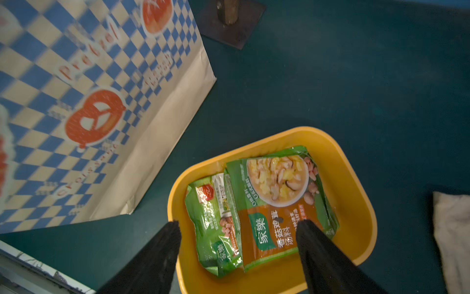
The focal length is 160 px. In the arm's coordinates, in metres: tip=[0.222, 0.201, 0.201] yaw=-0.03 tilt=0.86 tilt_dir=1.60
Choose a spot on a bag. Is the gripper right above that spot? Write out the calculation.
Bag: at (278, 196)
Where the gripper would land: (241, 222)
Gap right in the picture ≈ 0.053 m
Gap up in the picture ≈ 0.033 m
Picture right, in the arm's axes = (cos(yaw), sin(yaw)) = (cos(-0.03), sin(-0.03)) = (1.000, -0.030)
Picture up, in the arm's axes = (-sin(yaw), cos(yaw)) = (0.030, 1.000)
Move = gap right × picture right + gap up × picture up = 0.053 × (1.000, -0.030) + 0.033 × (0.030, 1.000) = (0.054, 0.031) m
Target = tip + move = (0.222, 0.201) + (0.054, 0.031) = (0.276, 0.232) m
Distance to move = √(0.054² + 0.031²) = 0.062 m
Lined up (within 0.02 m)? 0.062 ≥ 0.02, so no
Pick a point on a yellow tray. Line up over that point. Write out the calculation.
Yellow tray: at (278, 277)
Where the gripper would land: (241, 222)
Gap right in the picture ≈ 0.044 m
Gap up in the picture ≈ -0.055 m
Picture right, in the arm's axes = (cos(yaw), sin(yaw)) = (cos(-0.03), sin(-0.03)) = (1.000, -0.030)
Picture up, in the arm's axes = (-sin(yaw), cos(yaw)) = (0.030, 1.000)
Move = gap right × picture right + gap up × picture up = 0.044 × (1.000, -0.030) + (-0.055) × (0.030, 1.000) = (0.042, -0.056) m
Target = tip + move = (0.222, 0.201) + (0.042, -0.056) = (0.264, 0.145) m
Distance to move = √(0.042² + (-0.056)²) = 0.070 m
Lined up before the move (within 0.02 m)? 0.070 ≥ 0.02, so no
